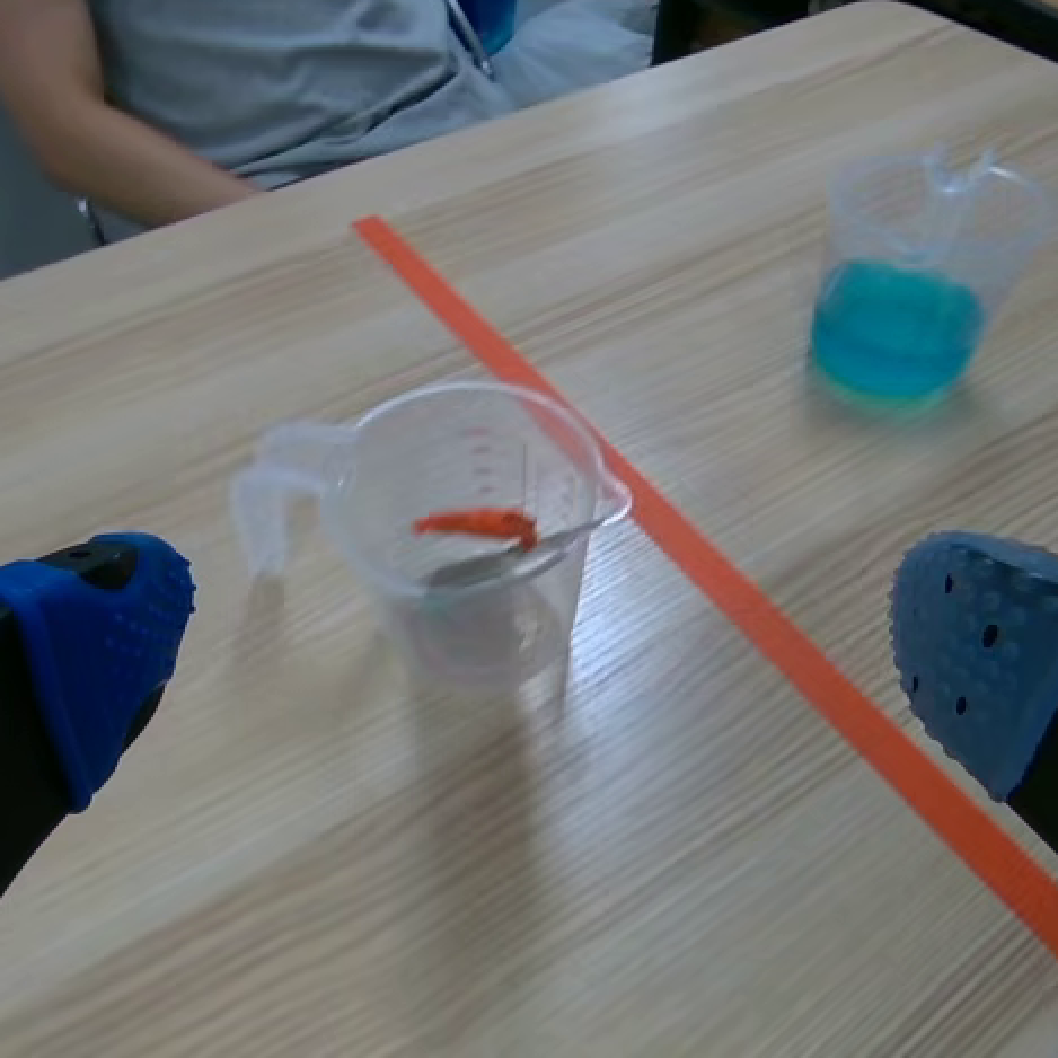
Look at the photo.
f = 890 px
Quick one: is the blue liquid at <898, 330> under 3 cm wide?
no
Between the blue liquid at <898, 330> and the strip at <1014, 876>, which is nearer the lens?
the strip
